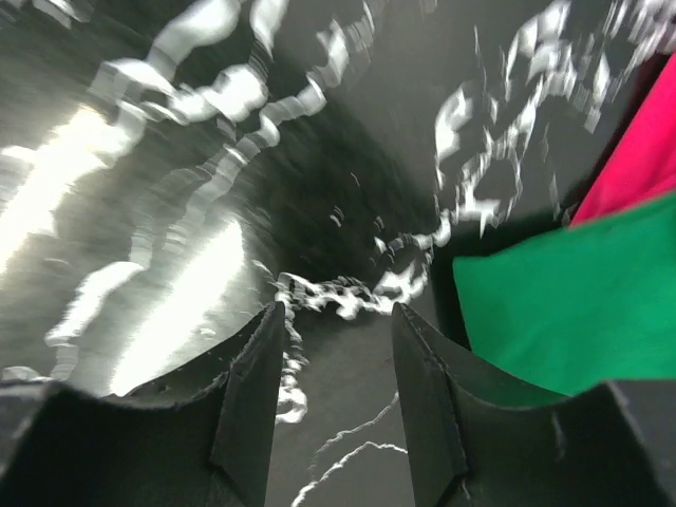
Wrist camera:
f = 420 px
The green t-shirt at pixel (560, 312) is how far from the camera?
(A) 0.083 metres
(B) 0.323 metres
(C) 0.164 metres
(D) 0.042 metres
-> C
Is the camera more than 0.073 metres away from the pink t-shirt at pixel (644, 158)?
(A) Yes
(B) No
-> A
What distance separates the point at (235, 283) from the camera?
(A) 0.176 metres
(B) 0.325 metres
-> A
What distance separates the point at (481, 417) from the camera?
(A) 0.034 metres
(B) 0.094 metres
(C) 0.056 metres
(D) 0.157 metres
-> C
From the camera, how far is the point at (170, 49)?
(A) 0.156 metres
(B) 0.040 metres
(C) 0.020 metres
(D) 0.079 metres
-> A
Tell me how far it is between the green t-shirt at pixel (560, 312) and the pink t-shirt at pixel (644, 158).
(A) 0.138 metres
(B) 0.079 metres
-> B
Need to know if the point at (271, 354) is further from the camera than the point at (635, 94).
(A) No
(B) Yes
-> A
Work out how far the point at (106, 114) is from the camera's viewpoint.
(A) 0.876 metres
(B) 0.280 metres
(C) 0.495 metres
(D) 0.158 metres
-> D
